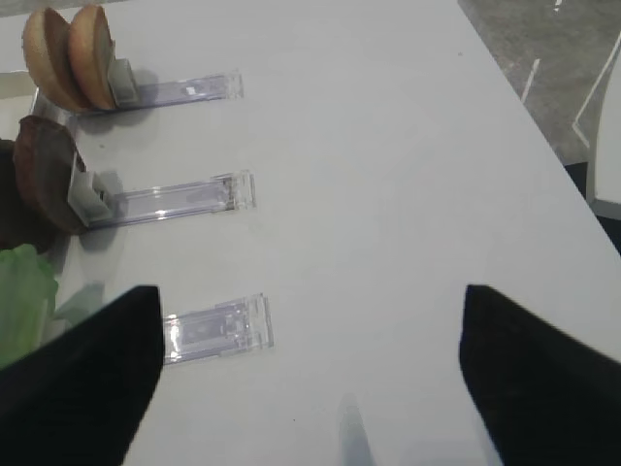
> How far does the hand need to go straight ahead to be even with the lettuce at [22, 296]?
Roughly 14.4 cm.
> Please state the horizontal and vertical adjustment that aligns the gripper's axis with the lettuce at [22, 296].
Go 17.2 cm left and 8.0 cm down.
